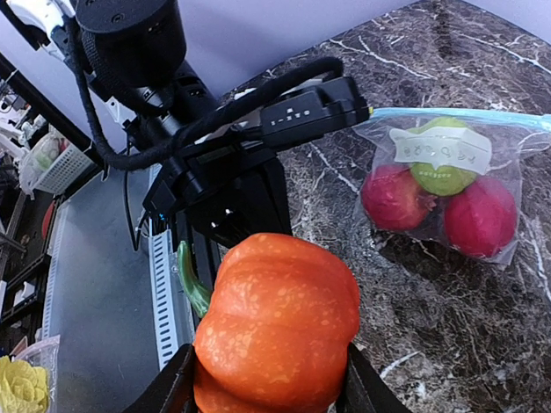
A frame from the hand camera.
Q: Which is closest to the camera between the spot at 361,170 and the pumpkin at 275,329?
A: the pumpkin at 275,329
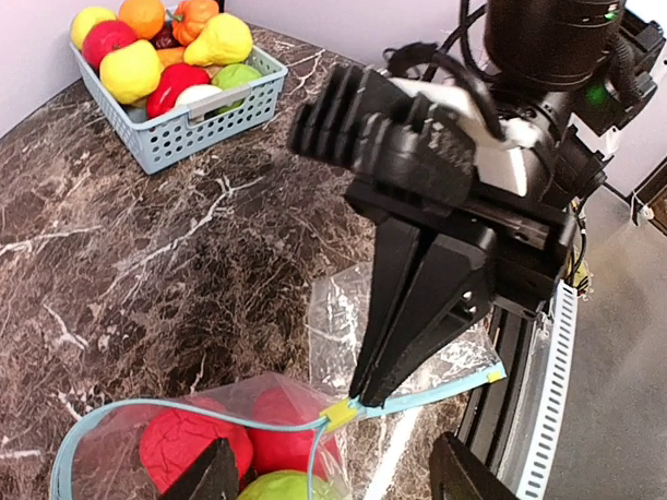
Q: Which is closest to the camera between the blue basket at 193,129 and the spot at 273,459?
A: the spot at 273,459
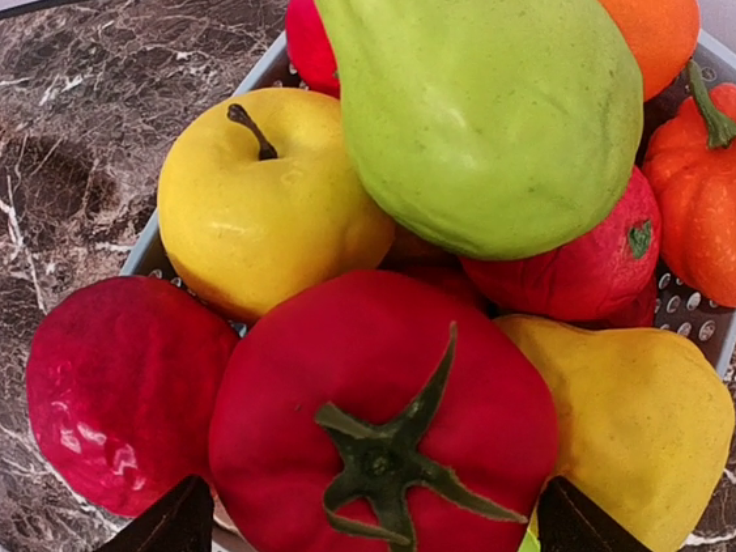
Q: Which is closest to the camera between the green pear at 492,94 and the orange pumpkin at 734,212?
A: the green pear
